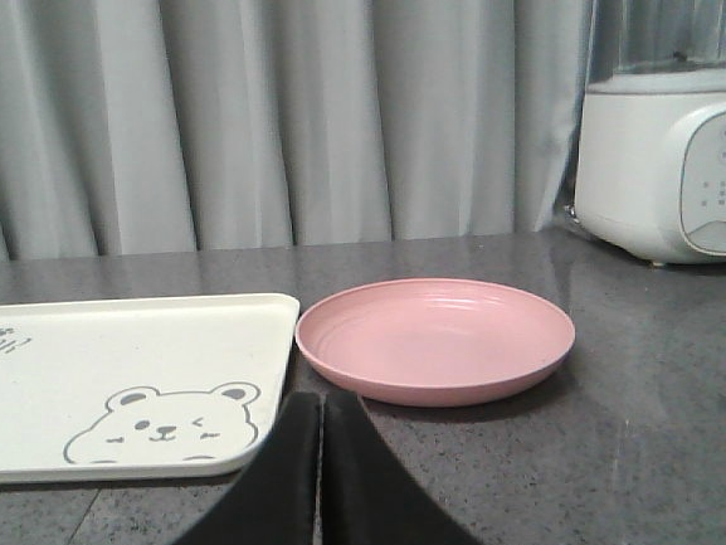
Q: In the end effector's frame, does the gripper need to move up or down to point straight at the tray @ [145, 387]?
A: Down.
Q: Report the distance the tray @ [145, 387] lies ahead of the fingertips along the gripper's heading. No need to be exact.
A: 29 centimeters.
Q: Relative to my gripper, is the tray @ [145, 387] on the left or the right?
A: Left.
